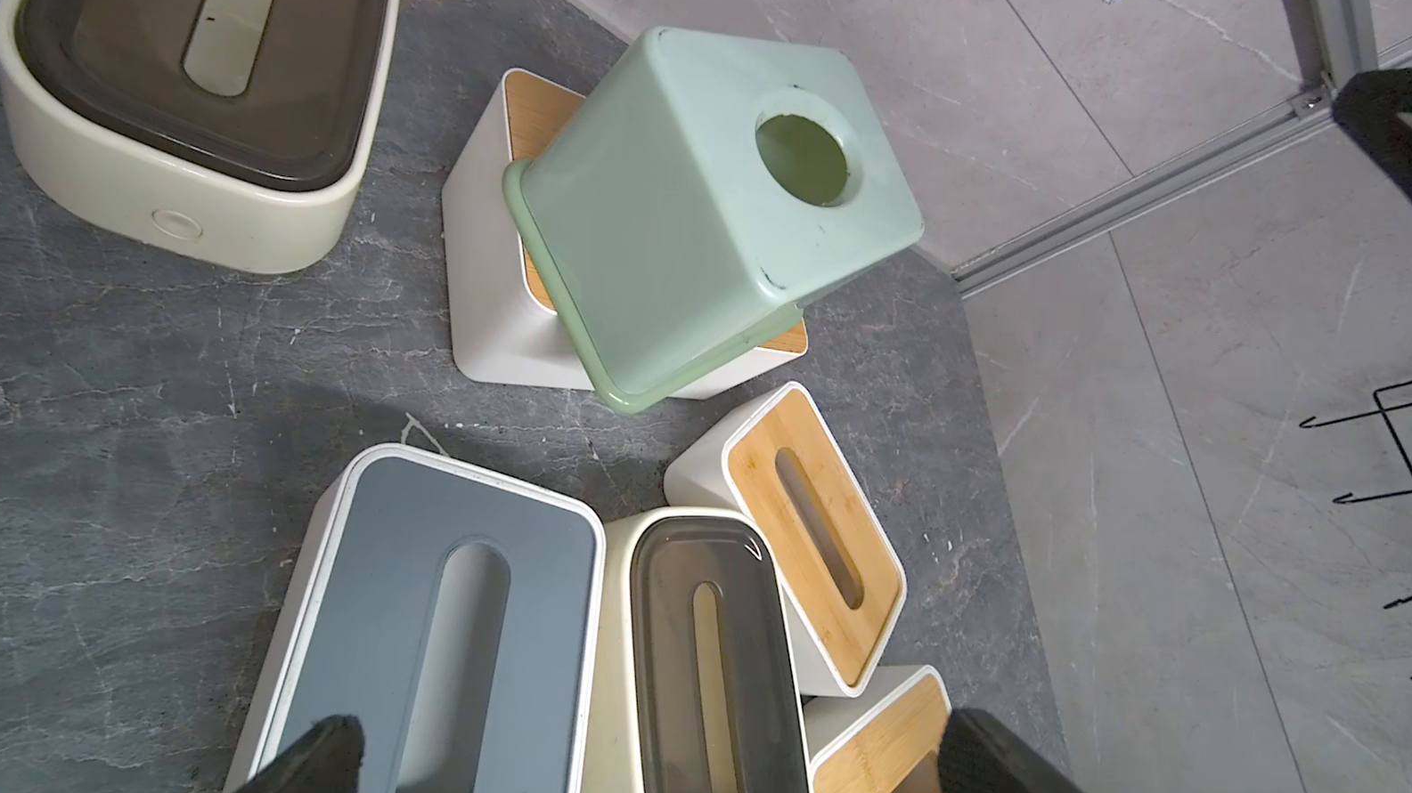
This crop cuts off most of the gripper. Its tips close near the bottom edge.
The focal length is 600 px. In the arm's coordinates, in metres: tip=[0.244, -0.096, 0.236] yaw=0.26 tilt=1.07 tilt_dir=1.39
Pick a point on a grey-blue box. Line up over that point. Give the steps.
Grey-blue box: at (442, 691)
Where the gripper would land: (334, 735)
Error right in the picture ≈ 0.025 m
Error up in the picture ≈ 0.015 m
Picture right, in the arm's axes = (cos(yaw), sin(yaw)) = (cos(0.26), sin(0.26)) = (0.966, 0.257)
Picture up, in the arm's axes = (-sin(yaw), cos(yaw)) = (-0.257, 0.966)
Move = error right × picture right + error up × picture up = 0.025 × (0.966, 0.257) + 0.015 × (-0.257, 0.966) = (0.020, 0.021) m
New position = tip + move = (0.244, -0.096) + (0.020, 0.021) = (0.264, -0.075) m
Distance to move = √(0.020² + 0.021²) = 0.029 m
Lined up before the move (within 0.02 m)? 0.029 ≥ 0.02, so no
